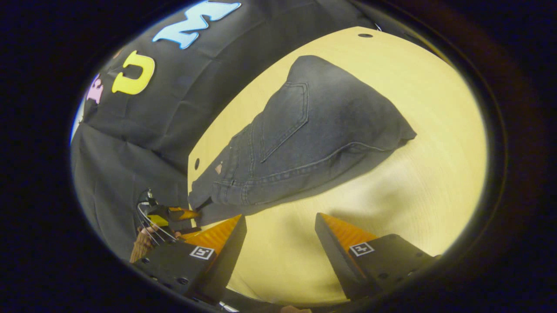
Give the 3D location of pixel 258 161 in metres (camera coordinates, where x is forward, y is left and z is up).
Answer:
(0.193, 0.029, -0.003)

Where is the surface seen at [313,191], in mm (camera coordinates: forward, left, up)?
(165, -43, -44)

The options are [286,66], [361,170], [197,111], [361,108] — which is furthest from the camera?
[197,111]

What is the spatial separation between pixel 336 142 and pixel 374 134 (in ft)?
0.128

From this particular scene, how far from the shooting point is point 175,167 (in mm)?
726

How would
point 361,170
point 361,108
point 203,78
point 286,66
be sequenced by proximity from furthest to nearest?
point 203,78 > point 286,66 > point 361,170 > point 361,108

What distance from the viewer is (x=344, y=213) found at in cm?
13.8

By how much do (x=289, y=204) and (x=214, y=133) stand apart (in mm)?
404

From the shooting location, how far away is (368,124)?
10.3 cm

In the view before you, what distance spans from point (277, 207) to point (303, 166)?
0.104 meters

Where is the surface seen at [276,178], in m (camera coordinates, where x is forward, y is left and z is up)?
(0.149, 0.002, -0.023)

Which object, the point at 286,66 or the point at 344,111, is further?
the point at 286,66

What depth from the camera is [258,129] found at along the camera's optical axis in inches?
8.64

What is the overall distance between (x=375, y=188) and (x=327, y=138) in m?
0.085

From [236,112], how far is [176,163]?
0.667 m

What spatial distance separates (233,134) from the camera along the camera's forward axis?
0.353 m

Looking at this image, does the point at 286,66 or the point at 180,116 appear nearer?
the point at 286,66

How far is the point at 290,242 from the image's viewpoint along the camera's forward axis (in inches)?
6.63

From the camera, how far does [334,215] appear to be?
0.145 meters

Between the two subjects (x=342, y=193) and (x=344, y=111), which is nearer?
(x=344, y=111)

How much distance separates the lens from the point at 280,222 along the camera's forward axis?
0.188 m

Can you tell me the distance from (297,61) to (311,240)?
29.5cm

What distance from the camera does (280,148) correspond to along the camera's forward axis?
16.0 cm
